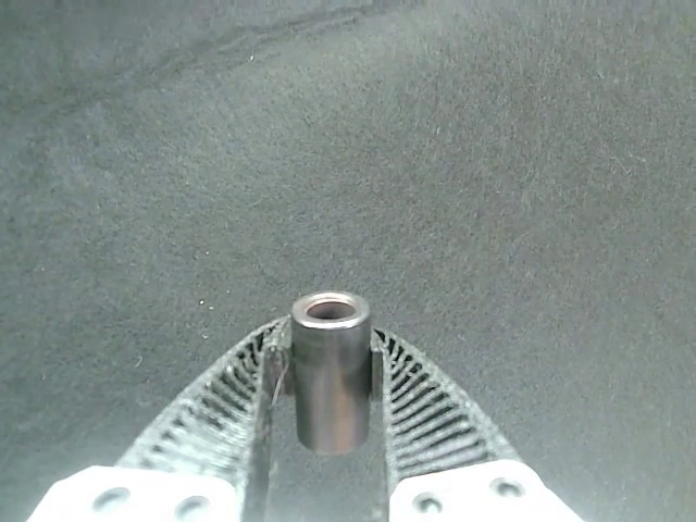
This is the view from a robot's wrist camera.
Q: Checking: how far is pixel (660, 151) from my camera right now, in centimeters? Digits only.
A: 32.2
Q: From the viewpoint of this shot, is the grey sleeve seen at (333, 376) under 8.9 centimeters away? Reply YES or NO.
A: NO.
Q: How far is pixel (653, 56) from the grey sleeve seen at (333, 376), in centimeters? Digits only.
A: 35.3
